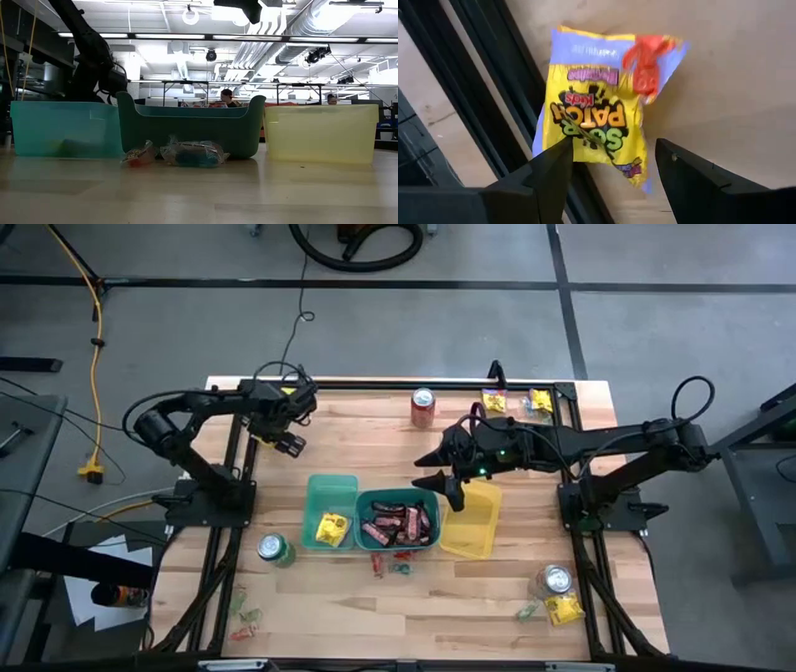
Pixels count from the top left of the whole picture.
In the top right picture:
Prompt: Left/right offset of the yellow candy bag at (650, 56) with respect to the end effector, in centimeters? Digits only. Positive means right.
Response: 1.1

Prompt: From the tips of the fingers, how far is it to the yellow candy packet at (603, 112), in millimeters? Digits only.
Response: 30

